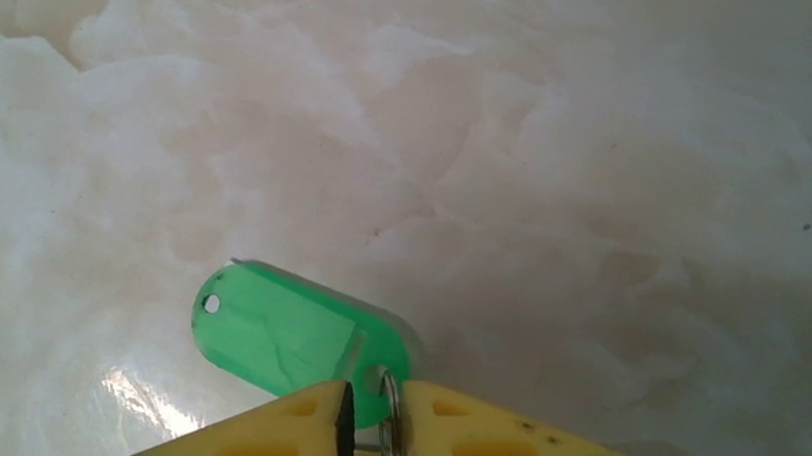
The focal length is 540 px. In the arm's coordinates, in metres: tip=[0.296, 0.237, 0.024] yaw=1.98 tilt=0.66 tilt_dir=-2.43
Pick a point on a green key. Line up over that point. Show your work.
Green key: pixel (276, 328)
Going straight down, the gripper lands at: (389, 396)
Error right in the picture ≈ -0.023 m
Error up in the picture ≈ 0.012 m
Picture right, in the arm's axes = (cos(yaw), sin(yaw)) = (cos(1.98), sin(1.98)) = (-0.398, 0.917)
Picture up, in the arm's axes = (-sin(yaw), cos(yaw)) = (-0.917, -0.398)
Move = error right · picture right + error up · picture up = -0.023 · (-0.398, 0.917) + 0.012 · (-0.917, -0.398) = (-0.002, -0.026) m
Target = tip + move = (0.296, 0.237) + (-0.002, -0.026) = (0.294, 0.211) m
Distance to move = √((-0.002)² + (-0.026)²) = 0.026 m
Already lined up (within 0.02 m)? 0.026 ≥ 0.02, so no
